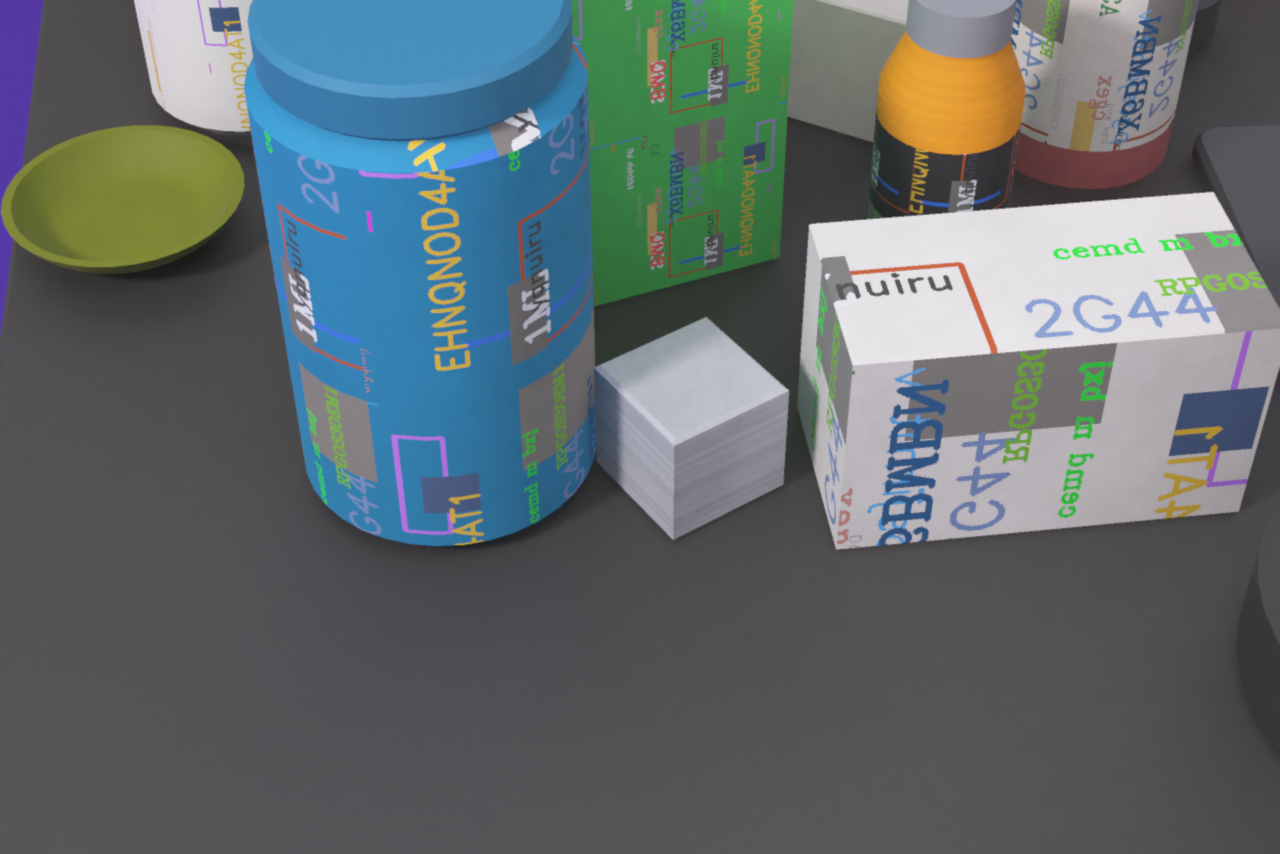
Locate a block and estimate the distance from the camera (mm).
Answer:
(690,426), 523 mm

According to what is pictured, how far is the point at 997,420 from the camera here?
51.5 centimetres

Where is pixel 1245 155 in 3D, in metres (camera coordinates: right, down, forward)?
(0.201, -0.090, 0.662)

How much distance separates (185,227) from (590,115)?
0.15m

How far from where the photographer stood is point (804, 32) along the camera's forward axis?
66.8 centimetres

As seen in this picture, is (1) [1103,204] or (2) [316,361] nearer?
(2) [316,361]

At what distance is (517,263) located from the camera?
480 millimetres

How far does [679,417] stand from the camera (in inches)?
20.67

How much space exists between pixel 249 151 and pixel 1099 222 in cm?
29.6

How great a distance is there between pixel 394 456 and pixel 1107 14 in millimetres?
269

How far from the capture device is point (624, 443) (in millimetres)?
545

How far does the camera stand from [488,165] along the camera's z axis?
0.46 meters

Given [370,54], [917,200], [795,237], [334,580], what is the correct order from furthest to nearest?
1. [795,237]
2. [917,200]
3. [334,580]
4. [370,54]

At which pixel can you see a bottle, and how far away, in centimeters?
(948, 112), 56.5 centimeters

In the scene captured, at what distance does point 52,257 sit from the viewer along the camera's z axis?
2.012 ft

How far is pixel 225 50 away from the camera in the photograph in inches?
25.85

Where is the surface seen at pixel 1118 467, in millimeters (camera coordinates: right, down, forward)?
(128, 11, 533)

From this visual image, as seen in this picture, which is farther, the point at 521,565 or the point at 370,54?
the point at 521,565

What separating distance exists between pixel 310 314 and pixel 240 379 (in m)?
0.11
